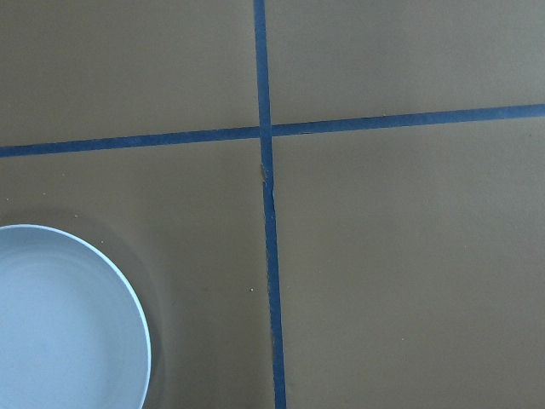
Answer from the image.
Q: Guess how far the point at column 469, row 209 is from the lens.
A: 33.9cm
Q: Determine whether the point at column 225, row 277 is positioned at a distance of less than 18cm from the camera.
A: nope
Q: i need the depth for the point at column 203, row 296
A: 36.1cm
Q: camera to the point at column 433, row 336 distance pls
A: 34.2cm
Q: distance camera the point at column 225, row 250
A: 35.9cm
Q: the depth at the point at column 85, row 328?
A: 36.6cm
